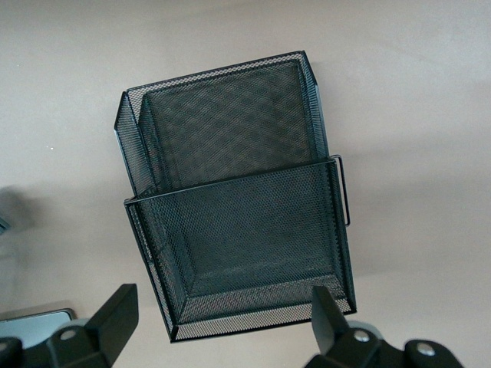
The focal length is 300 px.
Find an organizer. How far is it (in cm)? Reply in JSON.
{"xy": [235, 212], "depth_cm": 49.7}
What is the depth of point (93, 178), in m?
0.497
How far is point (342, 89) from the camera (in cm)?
45.4
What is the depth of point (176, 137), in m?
0.477
